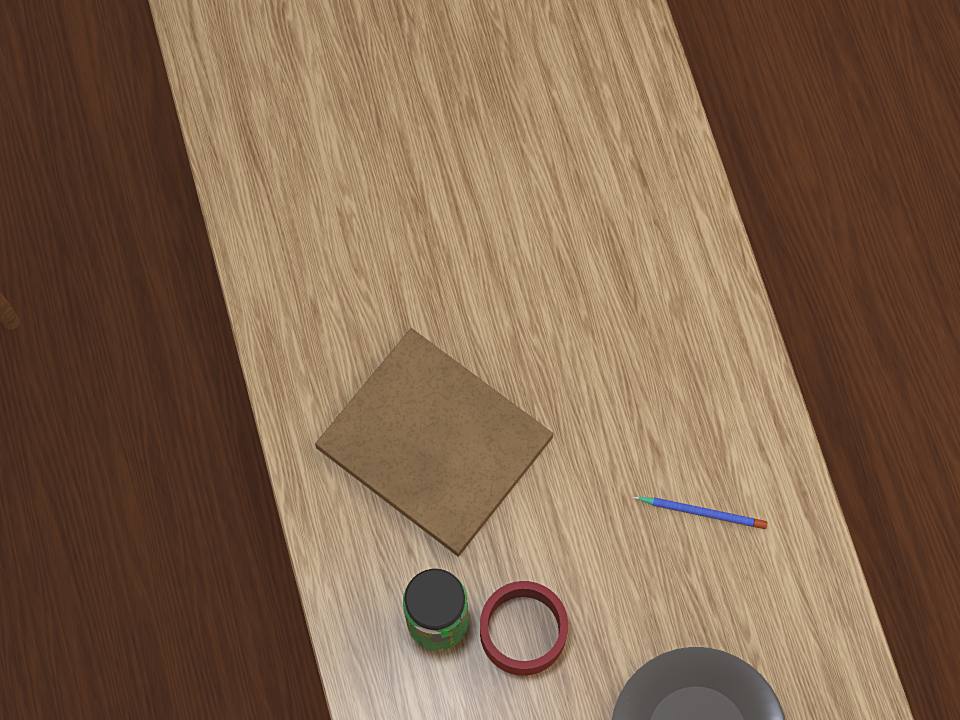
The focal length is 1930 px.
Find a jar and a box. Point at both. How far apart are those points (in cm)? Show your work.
Jar: pixel (436, 609), depth ≈ 193.6 cm
Box: pixel (434, 441), depth ≈ 210.5 cm
Difference in the image plane ≈ 16.1 cm
Depth difference = 210.5 - 193.6 = 16.9 cm
Total distance = √(difference in the image plane² + depth difference²) = √(16.1² + 16.9²) = 23.3 cm
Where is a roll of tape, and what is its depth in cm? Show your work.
Location: (528, 592)
Edges: (524, 581), (524, 675)
Apparent span = 675 - 581 = 94 px
Real span ≈ 9.8 cm
Distance from the camera = focal length × real span / apparent span = 1930 × 9.8 / 94 = 201.2 cm
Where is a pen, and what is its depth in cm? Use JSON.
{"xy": [705, 512], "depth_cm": 209.4}
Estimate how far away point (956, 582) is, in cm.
301.2
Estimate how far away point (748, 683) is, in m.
2.034
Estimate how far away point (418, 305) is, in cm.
217.6
